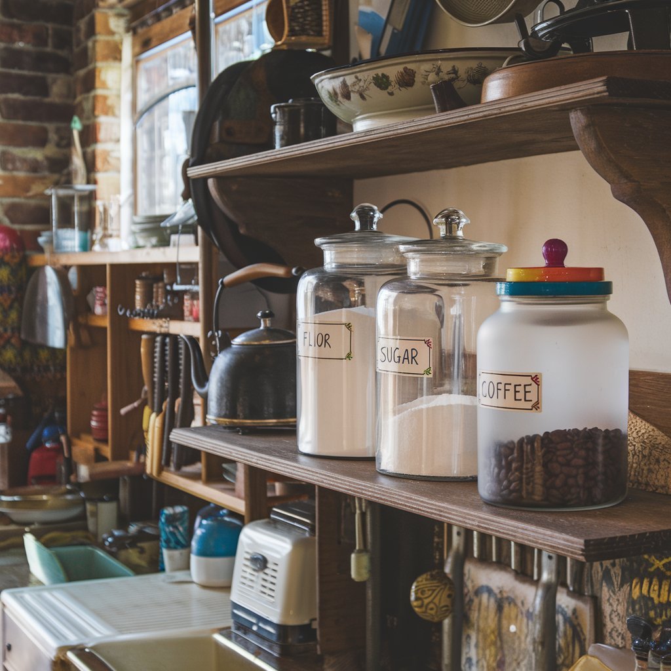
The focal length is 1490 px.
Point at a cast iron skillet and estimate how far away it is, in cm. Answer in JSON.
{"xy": [207, 115], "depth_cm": 224.0}
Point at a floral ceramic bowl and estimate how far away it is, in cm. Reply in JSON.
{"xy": [403, 84], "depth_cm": 177.2}
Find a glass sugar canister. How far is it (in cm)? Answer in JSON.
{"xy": [432, 354], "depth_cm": 166.8}
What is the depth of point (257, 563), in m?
2.179
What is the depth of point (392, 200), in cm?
220.7
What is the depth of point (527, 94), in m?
1.508
